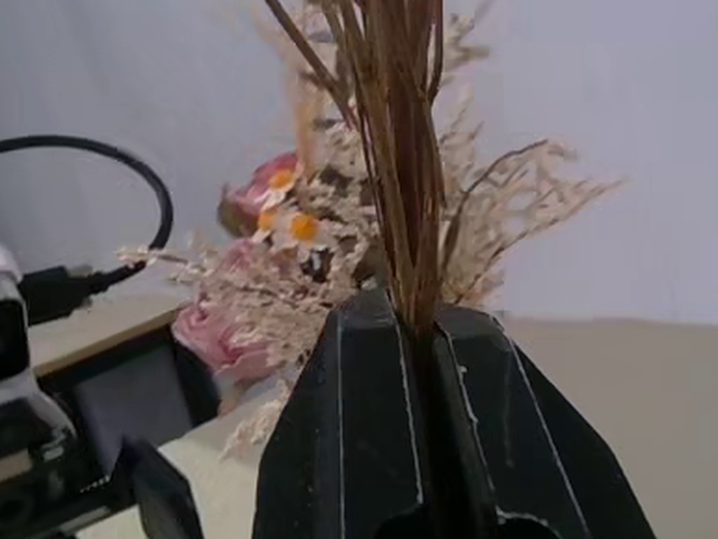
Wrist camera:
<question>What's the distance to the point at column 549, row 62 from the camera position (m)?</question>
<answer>That's 0.76 m.</answer>
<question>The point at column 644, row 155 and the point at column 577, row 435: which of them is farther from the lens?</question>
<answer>The point at column 644, row 155.</answer>
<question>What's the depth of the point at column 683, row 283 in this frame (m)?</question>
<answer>I'd estimate 0.73 m.</answer>
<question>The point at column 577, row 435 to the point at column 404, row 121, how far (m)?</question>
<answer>0.04 m</answer>
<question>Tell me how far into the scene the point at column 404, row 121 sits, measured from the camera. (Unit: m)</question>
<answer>Approximately 0.09 m.</answer>
